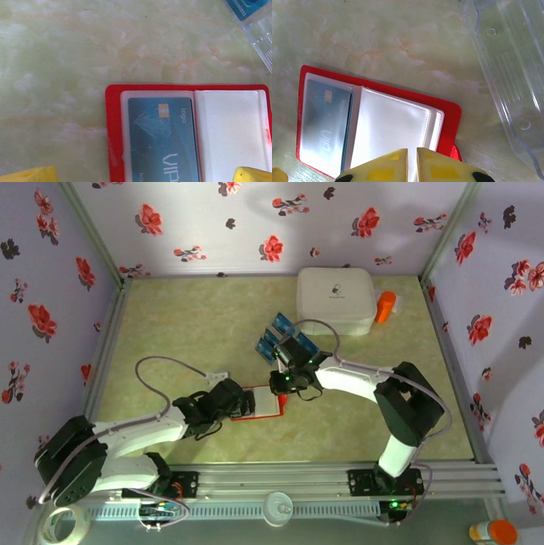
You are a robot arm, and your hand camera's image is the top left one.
The lateral shift required before the jaws line up with the facing pocket at pixel (x=232, y=149) is 0.076 m to the right.
From the viewpoint of this photo, the facing pocket at pixel (x=232, y=149) is 0.152 m away.
